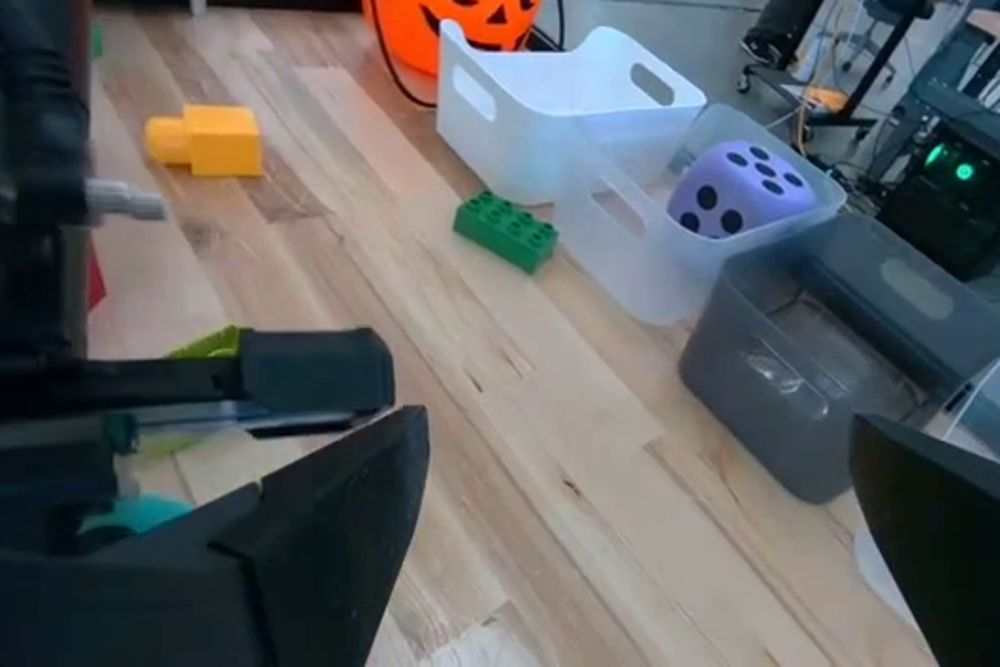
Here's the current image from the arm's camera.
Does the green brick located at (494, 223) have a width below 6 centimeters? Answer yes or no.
yes
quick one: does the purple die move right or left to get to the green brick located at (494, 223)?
left
